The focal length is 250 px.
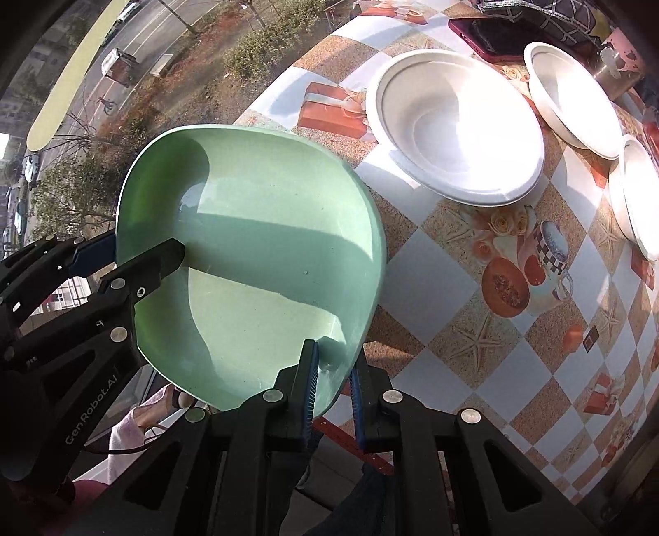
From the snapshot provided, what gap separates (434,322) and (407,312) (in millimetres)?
25

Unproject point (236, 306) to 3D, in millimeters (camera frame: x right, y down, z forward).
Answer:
(-57, 15, 144)

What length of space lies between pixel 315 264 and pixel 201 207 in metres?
0.08

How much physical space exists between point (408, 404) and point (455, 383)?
0.16 m

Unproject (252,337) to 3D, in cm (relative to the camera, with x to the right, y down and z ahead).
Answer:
(-4.8, 3.4, 14.6)

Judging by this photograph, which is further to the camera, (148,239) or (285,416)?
(148,239)

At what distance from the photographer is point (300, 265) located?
13.1cm

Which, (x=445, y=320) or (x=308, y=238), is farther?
(x=445, y=320)

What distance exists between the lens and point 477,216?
187 millimetres

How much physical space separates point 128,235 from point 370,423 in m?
0.17

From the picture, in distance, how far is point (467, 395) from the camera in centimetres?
19.5

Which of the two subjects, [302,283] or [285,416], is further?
[302,283]

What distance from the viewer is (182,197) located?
13.1cm

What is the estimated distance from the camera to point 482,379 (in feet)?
0.63

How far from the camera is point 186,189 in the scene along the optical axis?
128mm

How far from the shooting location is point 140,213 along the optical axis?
0.12 metres

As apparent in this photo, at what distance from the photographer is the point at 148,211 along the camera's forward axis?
0.13m

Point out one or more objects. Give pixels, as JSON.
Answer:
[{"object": "checkered patterned cloth", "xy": [514, 350]}]
